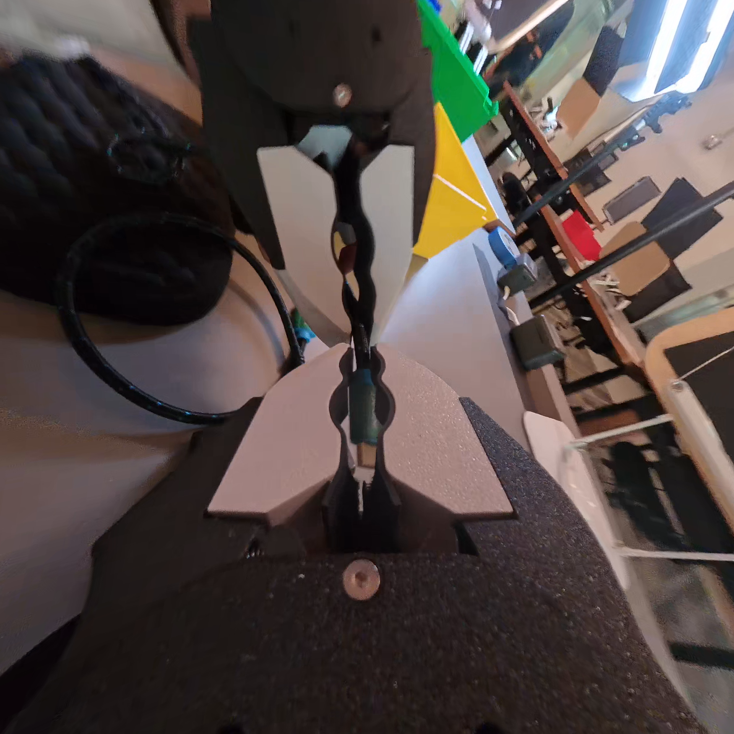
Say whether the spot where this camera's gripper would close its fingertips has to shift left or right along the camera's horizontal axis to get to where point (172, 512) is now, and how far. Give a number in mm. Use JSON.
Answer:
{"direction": "left", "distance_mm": 38}

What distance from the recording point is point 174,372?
176mm

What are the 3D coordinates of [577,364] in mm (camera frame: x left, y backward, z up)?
(-2392, -3494, 24)

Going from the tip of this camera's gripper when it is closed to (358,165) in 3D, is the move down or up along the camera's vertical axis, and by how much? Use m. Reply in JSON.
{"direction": "up", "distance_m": 0.073}

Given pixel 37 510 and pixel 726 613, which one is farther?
pixel 726 613

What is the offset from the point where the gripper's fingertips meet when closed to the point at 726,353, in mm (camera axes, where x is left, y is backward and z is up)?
(-388, -186, 6)

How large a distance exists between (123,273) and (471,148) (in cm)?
97.9

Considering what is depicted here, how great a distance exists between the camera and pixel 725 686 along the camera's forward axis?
226.3 cm

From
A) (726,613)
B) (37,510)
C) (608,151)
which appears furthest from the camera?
(726,613)

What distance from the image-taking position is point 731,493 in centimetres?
29.4

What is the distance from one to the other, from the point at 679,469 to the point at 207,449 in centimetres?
182.7

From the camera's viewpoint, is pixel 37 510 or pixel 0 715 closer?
pixel 0 715

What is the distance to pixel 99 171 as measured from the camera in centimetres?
17.4

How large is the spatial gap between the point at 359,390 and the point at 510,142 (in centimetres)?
343.1

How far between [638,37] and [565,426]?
2.866ft

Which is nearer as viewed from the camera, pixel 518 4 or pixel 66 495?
pixel 66 495

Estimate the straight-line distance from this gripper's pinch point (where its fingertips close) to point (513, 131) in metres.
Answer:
3.06

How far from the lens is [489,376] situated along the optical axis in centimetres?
42.5

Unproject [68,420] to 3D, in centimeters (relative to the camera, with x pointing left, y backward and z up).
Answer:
(13.6, -14.0, -2.4)

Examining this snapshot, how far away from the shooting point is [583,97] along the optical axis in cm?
205.2

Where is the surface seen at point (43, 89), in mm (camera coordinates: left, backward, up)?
(181, -172, 155)

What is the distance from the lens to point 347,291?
6.29 inches

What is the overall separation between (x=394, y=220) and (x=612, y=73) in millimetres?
2847

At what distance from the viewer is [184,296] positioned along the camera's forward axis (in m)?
0.18

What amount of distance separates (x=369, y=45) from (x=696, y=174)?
5.84m

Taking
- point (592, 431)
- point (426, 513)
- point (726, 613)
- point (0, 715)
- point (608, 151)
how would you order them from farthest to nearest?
point (726, 613)
point (592, 431)
point (608, 151)
point (0, 715)
point (426, 513)

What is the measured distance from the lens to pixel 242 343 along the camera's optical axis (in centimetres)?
21.0
